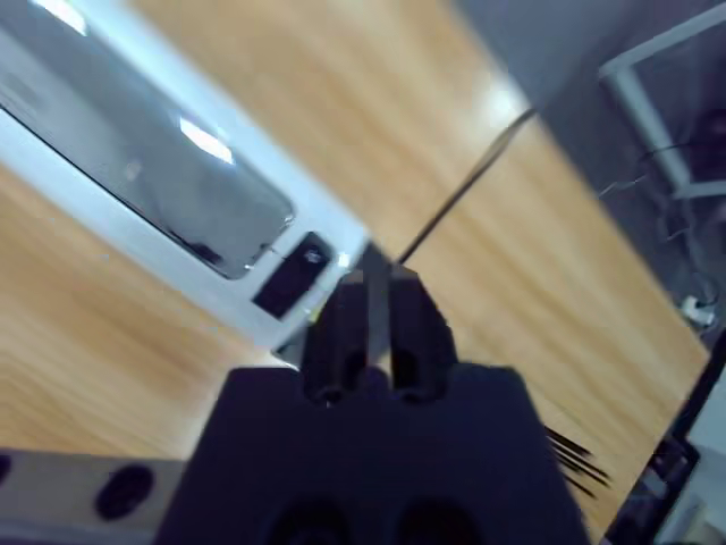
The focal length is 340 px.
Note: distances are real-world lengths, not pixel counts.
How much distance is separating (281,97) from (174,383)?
1.072ft

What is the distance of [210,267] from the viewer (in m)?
0.166

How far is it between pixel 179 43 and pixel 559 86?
1461mm

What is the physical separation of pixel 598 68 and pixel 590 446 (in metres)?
1.526

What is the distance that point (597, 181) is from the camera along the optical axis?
141.2cm

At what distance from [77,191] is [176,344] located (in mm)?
242

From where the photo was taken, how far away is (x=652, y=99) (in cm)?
146.1

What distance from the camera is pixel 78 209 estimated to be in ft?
0.514

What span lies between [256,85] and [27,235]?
26.4cm

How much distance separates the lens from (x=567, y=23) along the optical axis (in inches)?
50.96

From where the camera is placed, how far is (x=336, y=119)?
378 millimetres

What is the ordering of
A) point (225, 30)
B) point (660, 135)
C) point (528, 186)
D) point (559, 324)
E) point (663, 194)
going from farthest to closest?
point (663, 194) → point (660, 135) → point (559, 324) → point (528, 186) → point (225, 30)

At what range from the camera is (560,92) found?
4.322 ft

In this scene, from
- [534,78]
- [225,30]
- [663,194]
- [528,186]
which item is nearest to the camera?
[225,30]

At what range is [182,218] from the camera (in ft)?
0.518

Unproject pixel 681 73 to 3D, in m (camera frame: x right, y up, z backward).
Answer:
(1.436, 1.002, -1.501)

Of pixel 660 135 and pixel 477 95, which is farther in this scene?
pixel 660 135

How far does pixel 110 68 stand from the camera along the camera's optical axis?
0.143 m

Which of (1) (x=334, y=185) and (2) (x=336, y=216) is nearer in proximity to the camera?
(2) (x=336, y=216)

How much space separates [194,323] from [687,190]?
2.011m

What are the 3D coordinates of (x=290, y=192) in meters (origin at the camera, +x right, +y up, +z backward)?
(-0.042, 0.049, -0.172)

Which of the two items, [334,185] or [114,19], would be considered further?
[334,185]

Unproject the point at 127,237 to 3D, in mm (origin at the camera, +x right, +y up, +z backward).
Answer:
(-119, 25, -163)
